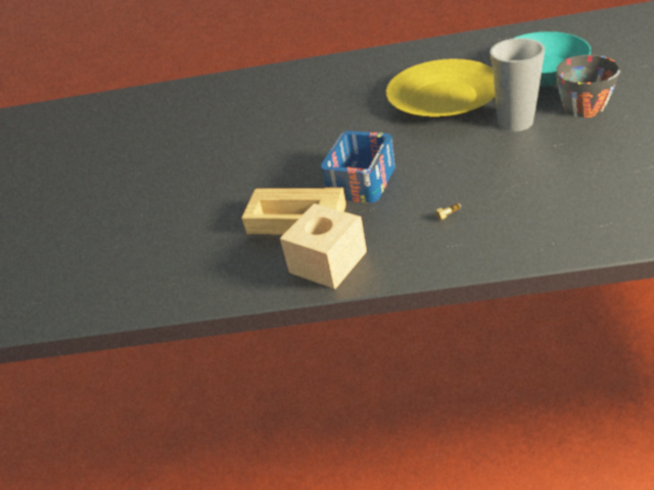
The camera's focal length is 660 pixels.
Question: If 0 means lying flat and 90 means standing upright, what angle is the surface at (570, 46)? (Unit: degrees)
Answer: 57

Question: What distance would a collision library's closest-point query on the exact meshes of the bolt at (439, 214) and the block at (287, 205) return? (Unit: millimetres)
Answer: 116

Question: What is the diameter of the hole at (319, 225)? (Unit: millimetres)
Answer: 32

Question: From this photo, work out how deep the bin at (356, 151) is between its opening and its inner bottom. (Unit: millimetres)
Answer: 39

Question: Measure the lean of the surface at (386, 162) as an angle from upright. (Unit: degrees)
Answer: 0

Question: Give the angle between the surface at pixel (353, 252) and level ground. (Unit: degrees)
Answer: 90

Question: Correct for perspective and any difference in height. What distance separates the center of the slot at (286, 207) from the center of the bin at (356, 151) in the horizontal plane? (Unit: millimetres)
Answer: 117

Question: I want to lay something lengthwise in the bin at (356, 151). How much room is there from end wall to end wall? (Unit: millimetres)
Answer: 75

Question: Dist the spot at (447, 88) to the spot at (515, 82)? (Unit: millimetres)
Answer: 178

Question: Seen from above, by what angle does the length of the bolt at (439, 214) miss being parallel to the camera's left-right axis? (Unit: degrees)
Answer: 27

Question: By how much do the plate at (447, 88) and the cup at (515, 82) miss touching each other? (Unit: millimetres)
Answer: 16

